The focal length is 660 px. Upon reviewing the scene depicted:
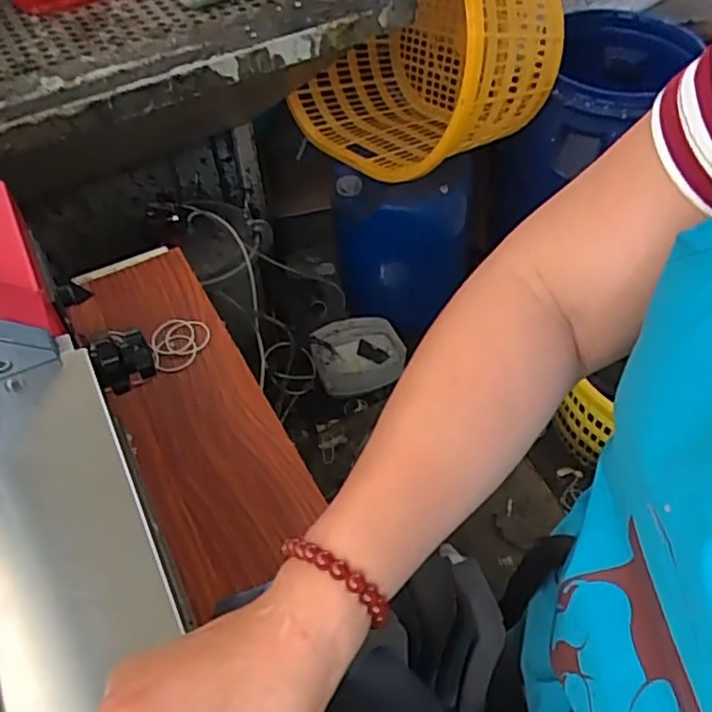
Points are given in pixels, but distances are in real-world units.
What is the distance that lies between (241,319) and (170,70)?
55.0cm

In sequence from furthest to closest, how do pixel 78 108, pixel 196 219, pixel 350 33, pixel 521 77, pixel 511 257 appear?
pixel 196 219 > pixel 521 77 > pixel 350 33 > pixel 78 108 > pixel 511 257

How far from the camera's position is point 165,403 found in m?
0.633

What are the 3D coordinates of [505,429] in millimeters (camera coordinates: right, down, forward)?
(71, 35, 311)

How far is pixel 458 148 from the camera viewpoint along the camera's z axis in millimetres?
1211

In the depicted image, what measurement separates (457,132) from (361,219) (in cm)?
27.8

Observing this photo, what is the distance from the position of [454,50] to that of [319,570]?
131.3cm

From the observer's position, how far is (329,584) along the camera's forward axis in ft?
0.868

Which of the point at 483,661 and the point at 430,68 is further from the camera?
the point at 430,68

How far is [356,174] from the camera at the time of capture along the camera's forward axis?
1.319 metres

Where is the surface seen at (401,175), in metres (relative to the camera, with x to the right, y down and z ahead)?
(0.087, -0.345, 1.255)

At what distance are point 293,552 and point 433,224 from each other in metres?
1.114

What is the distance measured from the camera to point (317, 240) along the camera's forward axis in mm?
1729

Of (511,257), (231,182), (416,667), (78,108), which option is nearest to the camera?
(511,257)

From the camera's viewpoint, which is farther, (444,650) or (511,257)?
(444,650)

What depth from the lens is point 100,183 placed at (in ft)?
4.392

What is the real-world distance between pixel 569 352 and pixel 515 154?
3.472 ft

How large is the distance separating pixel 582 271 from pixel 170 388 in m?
0.454

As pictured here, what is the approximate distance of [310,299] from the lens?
5.397 feet

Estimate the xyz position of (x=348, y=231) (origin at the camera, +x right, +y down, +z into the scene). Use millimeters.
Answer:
(-16, -255, 1347)

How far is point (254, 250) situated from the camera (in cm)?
128.5

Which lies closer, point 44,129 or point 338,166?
point 44,129

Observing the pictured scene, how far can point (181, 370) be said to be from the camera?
672 millimetres
